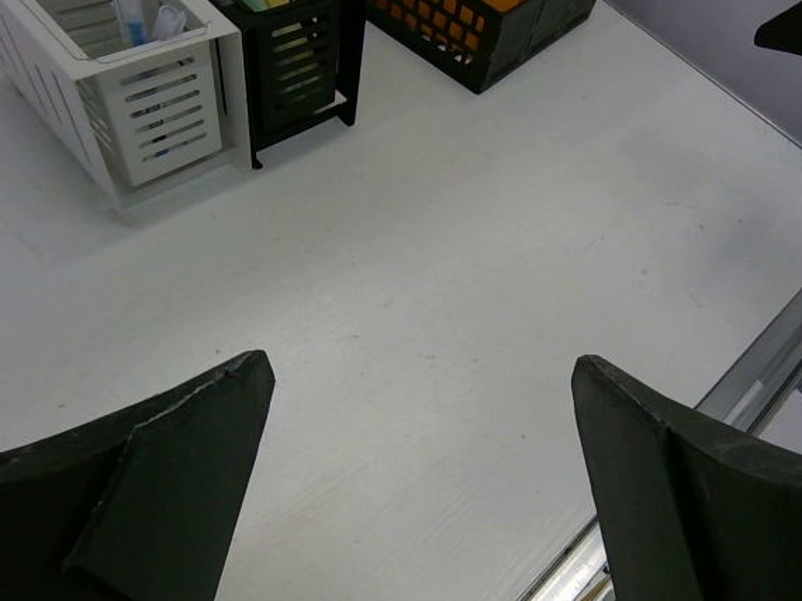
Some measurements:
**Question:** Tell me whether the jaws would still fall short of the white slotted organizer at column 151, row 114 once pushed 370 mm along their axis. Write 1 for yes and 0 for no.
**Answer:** 0

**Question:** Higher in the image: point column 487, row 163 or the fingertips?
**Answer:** point column 487, row 163

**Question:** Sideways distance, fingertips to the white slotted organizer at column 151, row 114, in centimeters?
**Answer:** left 19 cm

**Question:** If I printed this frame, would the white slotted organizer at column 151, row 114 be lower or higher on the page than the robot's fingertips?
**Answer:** higher

